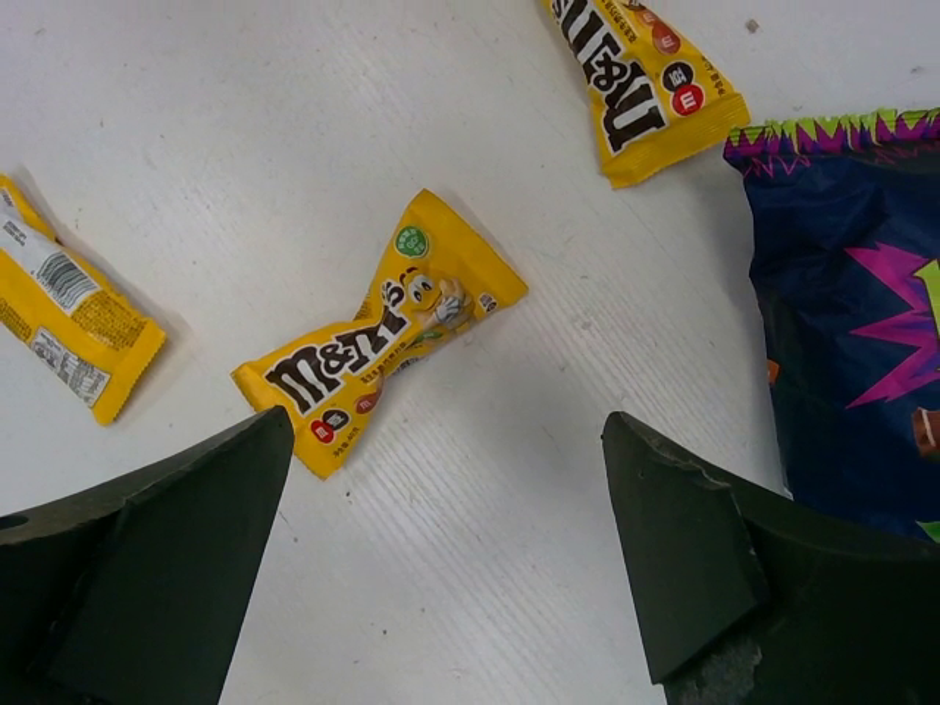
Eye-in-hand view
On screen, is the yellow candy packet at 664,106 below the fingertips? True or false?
False.

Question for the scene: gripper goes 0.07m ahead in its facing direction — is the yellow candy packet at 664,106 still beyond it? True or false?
true

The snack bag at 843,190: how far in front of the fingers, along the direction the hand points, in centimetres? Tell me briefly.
The along-axis distance from the fingertips to the snack bag at 843,190 works out to 9.5cm.

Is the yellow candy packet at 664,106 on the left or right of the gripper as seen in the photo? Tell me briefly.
Compared with the jaws, the yellow candy packet at 664,106 is off to the right.

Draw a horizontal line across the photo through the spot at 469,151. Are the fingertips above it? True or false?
False.

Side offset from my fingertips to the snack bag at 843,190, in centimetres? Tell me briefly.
Laterally, the snack bag at 843,190 lies away from the gripper tips by 13.9cm right.

